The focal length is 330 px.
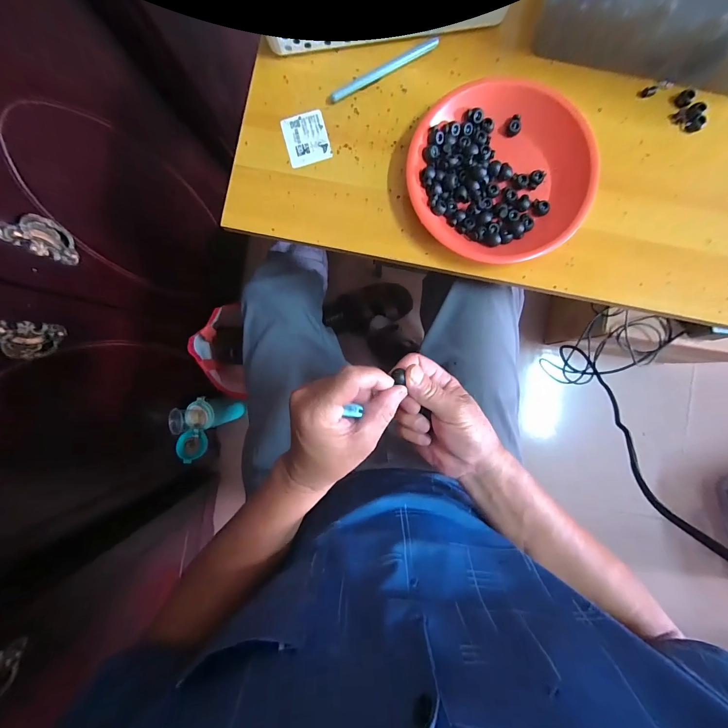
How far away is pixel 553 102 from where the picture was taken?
13.84 inches

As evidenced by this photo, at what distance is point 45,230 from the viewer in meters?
0.370

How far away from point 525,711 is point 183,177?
0.787 meters

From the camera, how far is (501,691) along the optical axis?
0.184 m

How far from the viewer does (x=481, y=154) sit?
14.34 inches

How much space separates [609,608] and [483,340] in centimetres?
28.3

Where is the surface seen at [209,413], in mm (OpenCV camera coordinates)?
(-321, 103, 692)

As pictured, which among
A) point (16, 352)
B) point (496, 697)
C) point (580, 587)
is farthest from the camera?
point (16, 352)

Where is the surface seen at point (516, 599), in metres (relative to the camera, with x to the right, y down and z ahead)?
(0.115, 0.179, 0.252)

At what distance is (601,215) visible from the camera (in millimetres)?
370

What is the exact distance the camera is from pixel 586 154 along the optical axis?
13.80 inches

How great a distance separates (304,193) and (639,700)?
494mm

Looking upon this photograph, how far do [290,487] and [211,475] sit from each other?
0.566m

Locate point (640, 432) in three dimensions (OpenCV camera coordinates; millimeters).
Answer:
(699, 173, 842)

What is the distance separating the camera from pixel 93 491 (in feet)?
1.626

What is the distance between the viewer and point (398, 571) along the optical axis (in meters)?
0.268

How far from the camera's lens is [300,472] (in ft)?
0.969

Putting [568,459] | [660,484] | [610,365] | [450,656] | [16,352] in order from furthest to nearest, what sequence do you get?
[568,459] > [660,484] > [610,365] > [16,352] > [450,656]

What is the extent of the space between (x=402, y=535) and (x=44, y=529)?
0.467 m

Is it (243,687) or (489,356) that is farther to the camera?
(489,356)

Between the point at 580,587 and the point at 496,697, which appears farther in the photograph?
the point at 580,587

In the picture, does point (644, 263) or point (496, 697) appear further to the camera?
point (644, 263)

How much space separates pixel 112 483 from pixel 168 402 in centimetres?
16.2
